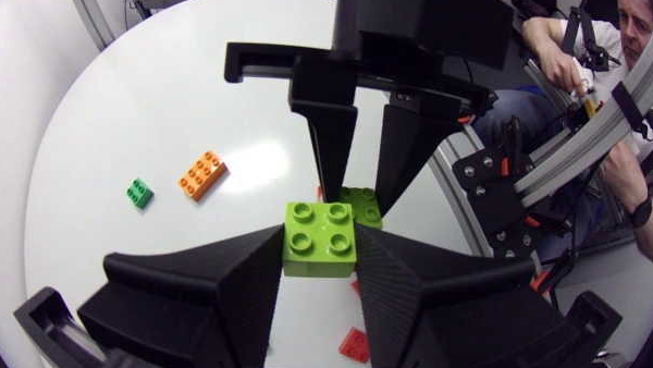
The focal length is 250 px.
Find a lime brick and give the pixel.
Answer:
[319,229]

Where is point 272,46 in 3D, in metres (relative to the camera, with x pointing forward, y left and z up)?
(0.102, 0.025, 0.064)

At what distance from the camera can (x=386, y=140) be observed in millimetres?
157

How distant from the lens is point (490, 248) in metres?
0.238

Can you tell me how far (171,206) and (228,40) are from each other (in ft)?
1.184

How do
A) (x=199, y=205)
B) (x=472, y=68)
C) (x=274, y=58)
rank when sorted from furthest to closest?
(x=472, y=68)
(x=199, y=205)
(x=274, y=58)

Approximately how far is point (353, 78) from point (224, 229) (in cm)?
24.2

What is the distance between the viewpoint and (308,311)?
246 mm

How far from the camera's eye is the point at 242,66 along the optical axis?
0.108m

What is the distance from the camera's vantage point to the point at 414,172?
0.455 ft

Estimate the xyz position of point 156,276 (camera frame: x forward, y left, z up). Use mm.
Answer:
(38, 33, -19)

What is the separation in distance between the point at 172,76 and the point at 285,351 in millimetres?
496

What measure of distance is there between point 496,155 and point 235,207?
13.84 inches

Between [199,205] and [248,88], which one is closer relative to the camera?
[199,205]

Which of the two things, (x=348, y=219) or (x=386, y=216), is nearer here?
(x=348, y=219)

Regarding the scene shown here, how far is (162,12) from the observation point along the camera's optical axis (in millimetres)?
517

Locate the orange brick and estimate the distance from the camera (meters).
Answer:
[200,175], 0.284 meters

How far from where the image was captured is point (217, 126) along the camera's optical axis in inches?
13.25

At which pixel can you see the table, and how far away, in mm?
(145,96), 364 mm

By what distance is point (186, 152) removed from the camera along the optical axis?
0.318 m
